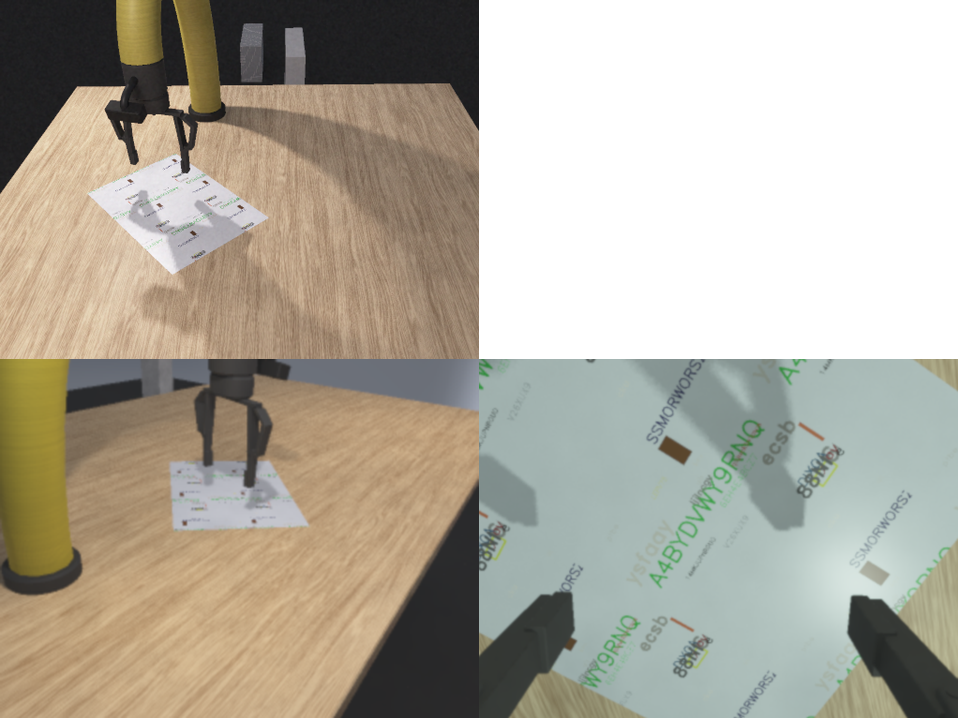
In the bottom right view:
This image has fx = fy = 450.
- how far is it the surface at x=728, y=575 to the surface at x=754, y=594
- I get 0.016 m.
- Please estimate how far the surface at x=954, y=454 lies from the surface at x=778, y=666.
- About 0.128 m, straight-line.
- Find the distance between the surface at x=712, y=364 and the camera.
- About 0.182 m.
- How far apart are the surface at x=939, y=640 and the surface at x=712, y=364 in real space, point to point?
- Around 0.169 m, point to point.
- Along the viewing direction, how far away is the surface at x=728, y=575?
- 0.211 m, roughly.
